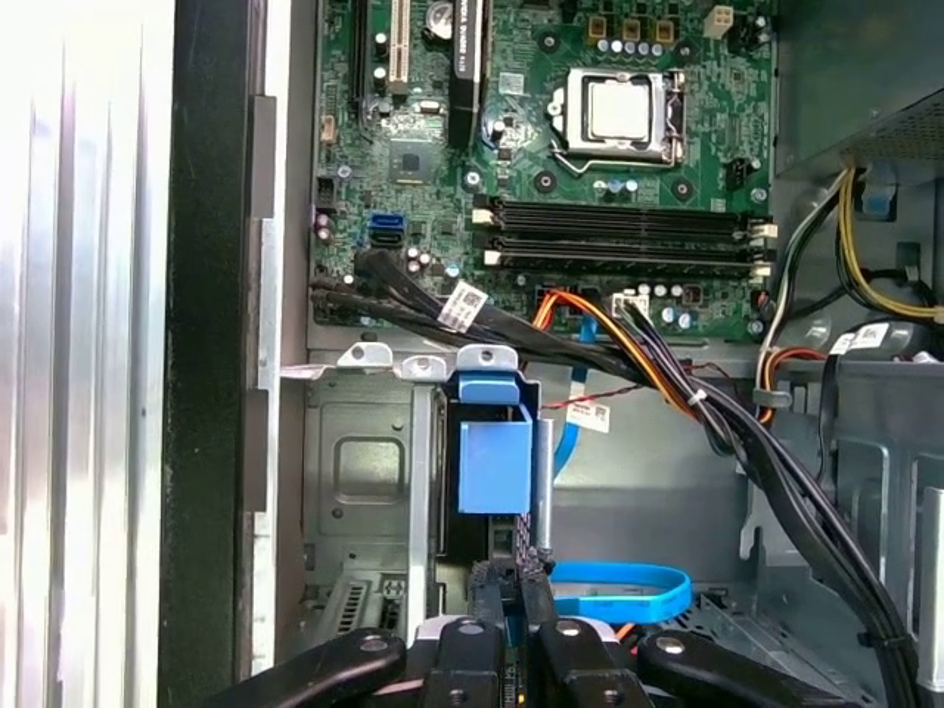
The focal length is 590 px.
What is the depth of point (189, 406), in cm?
14.3
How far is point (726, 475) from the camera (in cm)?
33.7
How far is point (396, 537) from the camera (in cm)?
31.7
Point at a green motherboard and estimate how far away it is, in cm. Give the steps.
Location: (686, 65)
Endpoints: (315, 156), (769, 171)
Apparent size = √((769 - 315)² + (171 - 156)²) = 454 px
True size ≈ 24.5 cm
Distance = focal length · true size / apparent size = 590 · 24.5 / 454 = 31.8 cm
